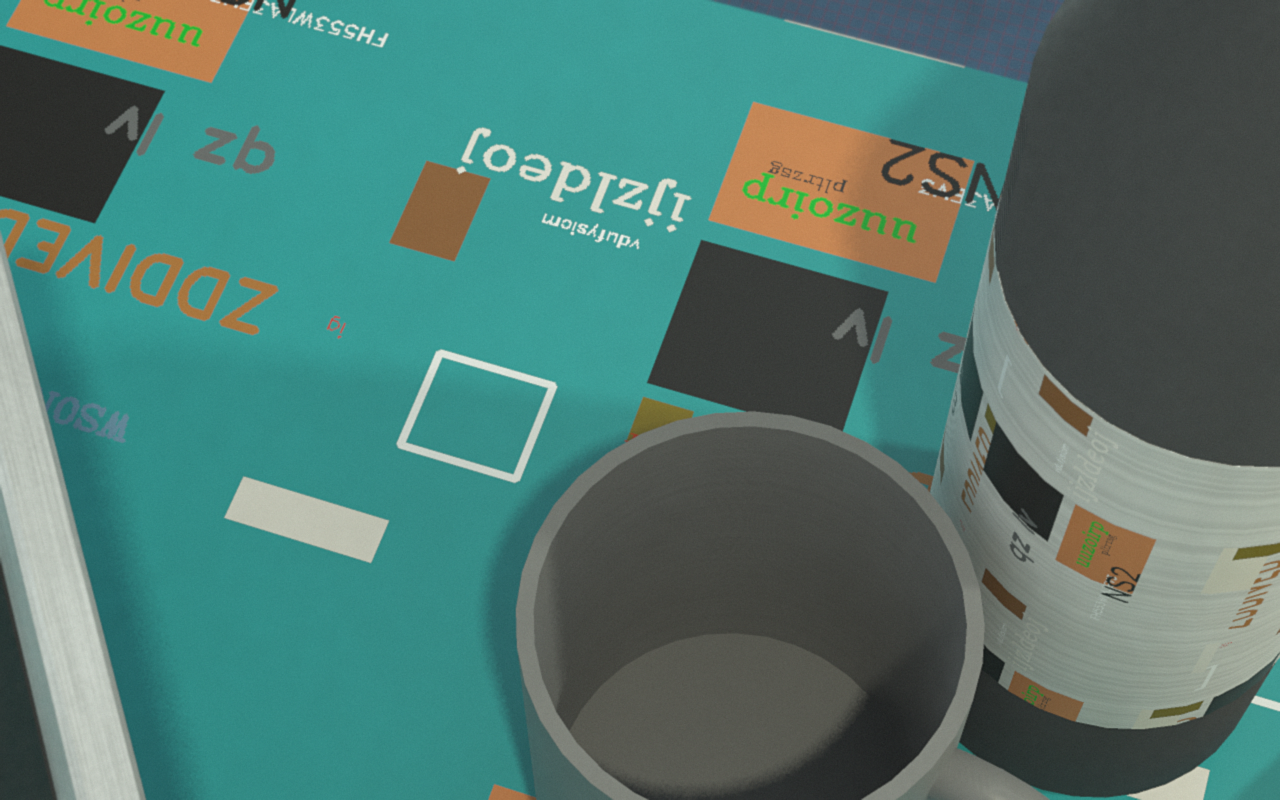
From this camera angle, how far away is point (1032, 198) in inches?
13.39

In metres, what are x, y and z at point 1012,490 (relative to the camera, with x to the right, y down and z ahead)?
(0.063, 0.015, 0.395)

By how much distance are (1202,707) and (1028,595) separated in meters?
0.052

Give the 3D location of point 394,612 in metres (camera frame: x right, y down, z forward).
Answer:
(-0.053, 0.046, 0.503)

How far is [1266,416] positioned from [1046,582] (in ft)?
0.257

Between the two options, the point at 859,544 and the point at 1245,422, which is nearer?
the point at 1245,422

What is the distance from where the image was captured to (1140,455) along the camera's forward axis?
357 mm

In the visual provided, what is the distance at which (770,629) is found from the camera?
1.614 ft

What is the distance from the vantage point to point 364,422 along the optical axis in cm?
52.6

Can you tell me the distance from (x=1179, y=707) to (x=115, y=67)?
11.89 inches

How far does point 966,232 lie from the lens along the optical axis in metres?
0.550

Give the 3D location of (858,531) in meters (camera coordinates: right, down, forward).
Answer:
(0.041, 0.025, 0.435)

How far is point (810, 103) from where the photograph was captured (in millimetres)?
568

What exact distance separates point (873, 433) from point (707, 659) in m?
0.068

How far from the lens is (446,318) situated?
539mm

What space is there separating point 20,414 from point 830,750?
0.231 meters

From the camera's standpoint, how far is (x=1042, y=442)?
37.5 cm

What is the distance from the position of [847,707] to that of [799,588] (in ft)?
0.112

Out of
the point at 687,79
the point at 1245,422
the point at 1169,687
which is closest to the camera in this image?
the point at 1245,422

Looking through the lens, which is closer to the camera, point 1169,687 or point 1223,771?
point 1169,687

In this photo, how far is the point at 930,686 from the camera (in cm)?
44.2

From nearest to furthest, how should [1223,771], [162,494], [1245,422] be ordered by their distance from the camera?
1. [1245,422]
2. [1223,771]
3. [162,494]

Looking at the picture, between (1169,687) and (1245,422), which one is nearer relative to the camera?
(1245,422)
